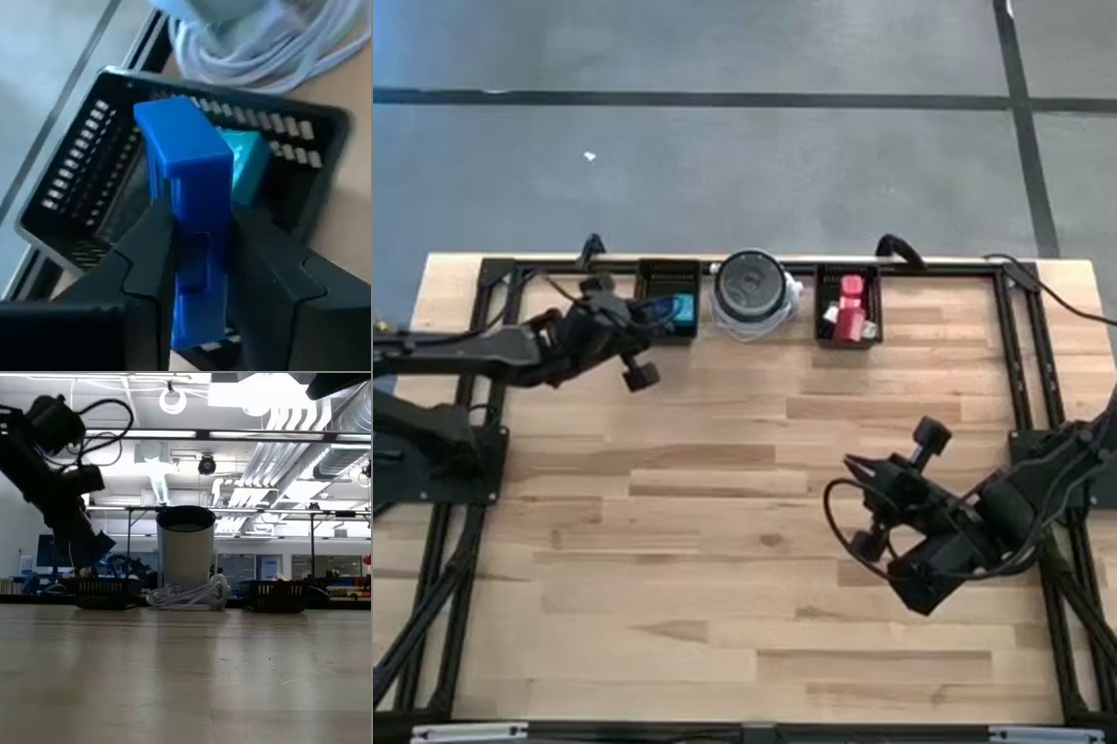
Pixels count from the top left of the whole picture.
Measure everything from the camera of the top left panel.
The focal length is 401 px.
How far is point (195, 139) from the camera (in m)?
0.093
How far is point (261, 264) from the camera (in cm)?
7.2
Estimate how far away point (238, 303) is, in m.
0.085
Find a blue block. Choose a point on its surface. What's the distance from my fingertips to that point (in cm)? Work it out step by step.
Where the fingertips would meet: pixel (199, 225), depth ≈ 11.0 cm
Blue block: pixel (185, 196), depth ≈ 8.8 cm
Ahead = object depth − fingertip depth = 8.8 − 11.0 = -2.2 cm
Right of the fingertips ≈ -0.5 cm
Down from the fingertips ≈ -1.0 cm
Distance = √(ahead² + right² + down²) = √((-2.2)² + (-0.5)² + (-1.0)²) = 2.5 cm
